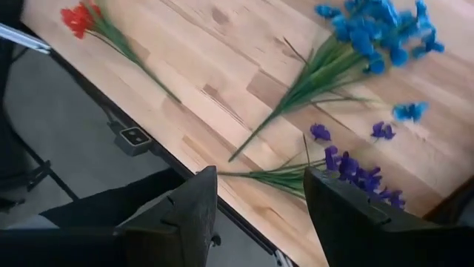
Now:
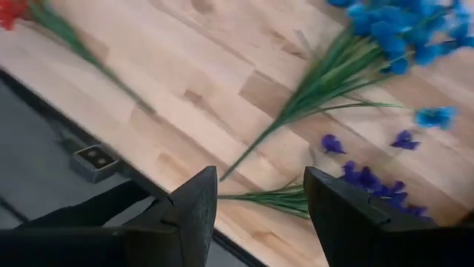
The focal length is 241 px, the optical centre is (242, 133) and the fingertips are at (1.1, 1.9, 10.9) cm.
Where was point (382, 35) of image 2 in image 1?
[360, 41]
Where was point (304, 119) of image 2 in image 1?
[297, 111]
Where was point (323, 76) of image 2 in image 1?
[312, 75]
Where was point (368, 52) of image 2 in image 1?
[350, 55]
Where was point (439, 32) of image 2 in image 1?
[410, 38]
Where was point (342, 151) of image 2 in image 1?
[328, 139]
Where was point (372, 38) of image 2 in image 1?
[352, 43]
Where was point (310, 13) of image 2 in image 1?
[305, 23]
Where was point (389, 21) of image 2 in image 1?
[364, 30]
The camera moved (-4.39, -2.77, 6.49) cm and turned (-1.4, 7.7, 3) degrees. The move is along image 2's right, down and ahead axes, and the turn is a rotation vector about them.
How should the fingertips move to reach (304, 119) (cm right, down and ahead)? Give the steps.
In image 1: (297, 111)
Lens distortion: small
Without the rotation = (297, 111) rotated by (1.4, -7.7, -3) degrees = (263, 104)
Disparity in x = 263 − 304 = -41 px
Pixels from centre = 263 − 242 = 21 px
Depth = (focal length × move right − pixels from centre × move ahead) ÷ disparity = (241 × (-4.39) − 21 × 6.49) ÷ (-41) = (-1057.99 − 136.29) ÷ (-41) = -1194.28 ÷ (-41) = 29.1 cm
Right of the camera = (x − centre x) × depth ÷ focal length = (304 − 242) × 29.1 ÷ 241 = 7.5 cm
Down from the camera = (y − centre y) × depth ÷ focal length = (119 − 133) × 29.1 ÷ 241 = -1.7 cm
Offset = (right, down, depth) − fingertips = (7.5, -1.7, 29.1) − (1.1, 1.9, 10.9) = (6.4, -3.6, 18.2) cm
Between the fingers? no
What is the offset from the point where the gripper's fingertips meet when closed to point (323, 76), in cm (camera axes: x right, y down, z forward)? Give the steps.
In image 1: (312, 75)
Lens distortion: small
Without the rotation = (312, 75) rotated by (1.4, -7.7, -3) degrees = (275, 68)
Disparity in x = 275 − 323 = -48 px
Pixels from centre = 275 − 242 = 33 px
Depth = (focal length × move right − pixels from centre × move ahead) ÷ disparity = (241 × (-4.39) − 33 × 6.49) ÷ (-48) = (-1057.99 − 214.17) ÷ (-48) = -1272.16 ÷ (-48) = 26.5 cm
Right of the camera = (x − centre x) × depth ÷ focal length = (323 − 242) × 26.5 ÷ 241 = 8.9 cm
Down from the camera = (y − centre y) × depth ÷ focal length = (76 − 133) × 26.5 ÷ 241 = -6.3 cm
Offset = (right, down, depth) − fingertips = (8.9, -6.3, 26.5) − (1.1, 1.9, 10.9) = (7.8, -8.2, 15.6) cm
Between the fingers? no
